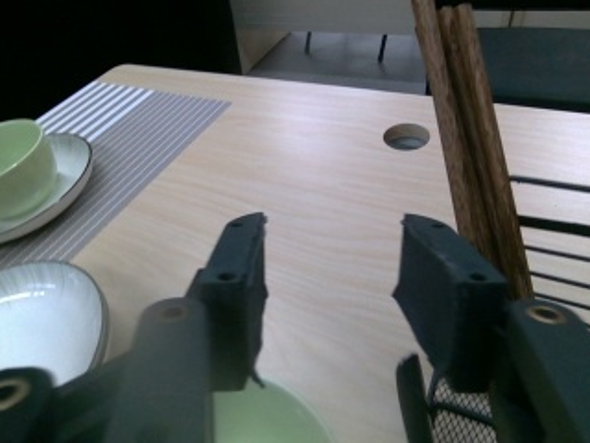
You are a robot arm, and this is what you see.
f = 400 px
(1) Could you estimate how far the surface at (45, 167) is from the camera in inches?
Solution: 16.8
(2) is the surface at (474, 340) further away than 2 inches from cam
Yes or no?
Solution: Yes
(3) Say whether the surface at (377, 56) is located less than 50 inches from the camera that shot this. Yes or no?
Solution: No
